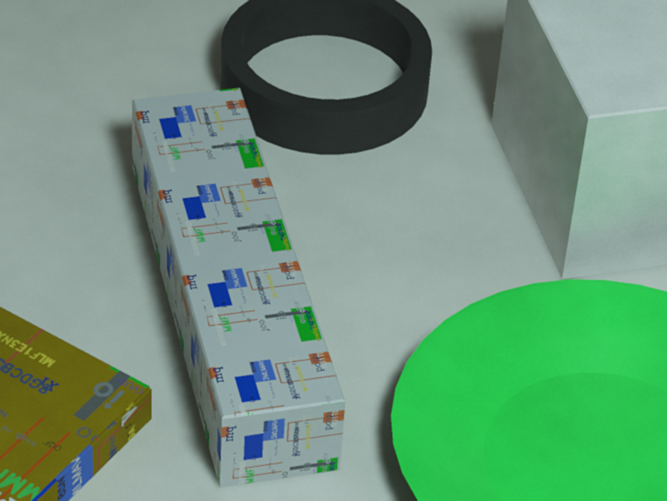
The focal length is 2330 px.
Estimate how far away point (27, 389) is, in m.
0.872
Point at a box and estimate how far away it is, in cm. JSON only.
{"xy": [236, 290], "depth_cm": 88.7}
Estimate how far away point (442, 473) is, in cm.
85.7
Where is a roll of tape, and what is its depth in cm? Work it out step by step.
Location: (322, 116)
Opposite edges: (220, 77), (429, 77)
Size in the image = 429 − 220 = 209 px
Real size ≈ 9.2 cm
Distance from the camera = focal length × real size / size in the image = 2330 × 9.2 / 209 = 102.6 cm
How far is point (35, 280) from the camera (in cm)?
94.0
